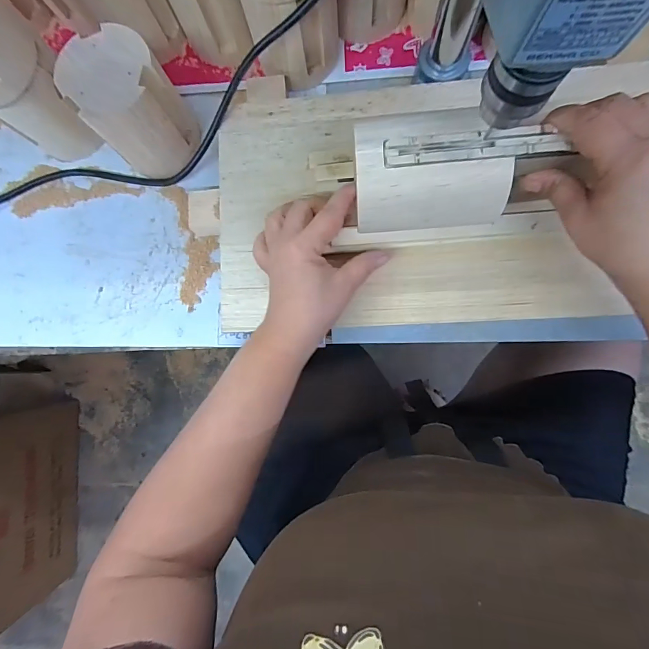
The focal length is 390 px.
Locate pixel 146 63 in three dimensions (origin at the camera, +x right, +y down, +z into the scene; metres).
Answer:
(-0.137, -0.201, 0.296)

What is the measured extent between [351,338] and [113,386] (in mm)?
956

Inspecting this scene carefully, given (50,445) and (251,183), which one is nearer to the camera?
(251,183)

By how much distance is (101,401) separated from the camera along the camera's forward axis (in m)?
1.079

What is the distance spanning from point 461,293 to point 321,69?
25.1 cm

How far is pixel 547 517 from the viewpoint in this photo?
197 millimetres

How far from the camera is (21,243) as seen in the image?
39.4cm

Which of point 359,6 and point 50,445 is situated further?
point 50,445

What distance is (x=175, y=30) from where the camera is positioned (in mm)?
379

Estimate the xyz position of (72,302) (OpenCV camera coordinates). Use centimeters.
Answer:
(-24.9, -2.2, 37.8)

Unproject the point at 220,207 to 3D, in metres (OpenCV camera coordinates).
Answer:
(-0.094, -0.106, 0.350)

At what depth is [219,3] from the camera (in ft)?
1.087

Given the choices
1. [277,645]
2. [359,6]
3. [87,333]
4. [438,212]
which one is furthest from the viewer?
[87,333]

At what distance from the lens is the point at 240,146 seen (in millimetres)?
352

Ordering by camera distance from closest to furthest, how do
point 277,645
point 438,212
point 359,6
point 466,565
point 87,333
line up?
point 277,645
point 466,565
point 438,212
point 359,6
point 87,333

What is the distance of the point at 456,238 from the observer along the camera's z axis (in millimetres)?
325

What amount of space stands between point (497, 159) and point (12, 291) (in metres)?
0.451

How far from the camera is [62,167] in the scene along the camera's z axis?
396 millimetres

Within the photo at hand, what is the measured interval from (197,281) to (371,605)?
0.300 m

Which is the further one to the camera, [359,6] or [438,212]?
[359,6]

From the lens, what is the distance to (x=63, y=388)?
1078mm

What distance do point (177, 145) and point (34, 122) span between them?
0.419ft

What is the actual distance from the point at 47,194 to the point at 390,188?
14.19 inches
